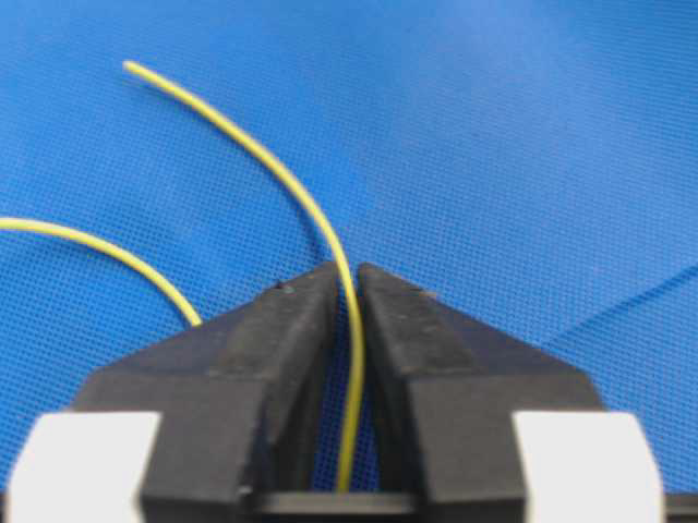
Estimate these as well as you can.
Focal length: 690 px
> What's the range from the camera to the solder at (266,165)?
That's 16 cm.
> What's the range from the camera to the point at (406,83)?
That's 16 cm.
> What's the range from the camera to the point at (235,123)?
That's 16 cm.
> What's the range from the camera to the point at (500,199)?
That's 15 cm.
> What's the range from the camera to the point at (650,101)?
That's 16 cm.
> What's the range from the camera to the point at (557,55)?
That's 17 cm.
